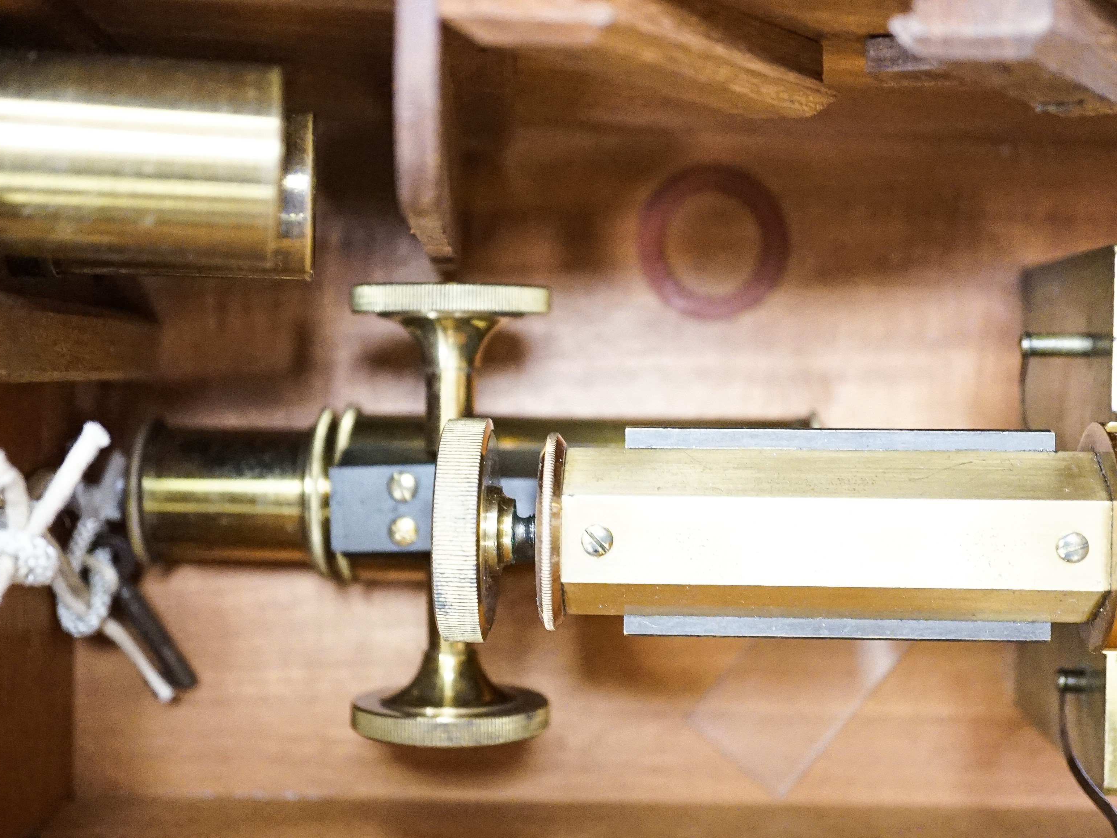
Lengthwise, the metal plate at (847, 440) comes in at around 71 mm.
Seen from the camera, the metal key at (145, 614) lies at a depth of 360 mm.
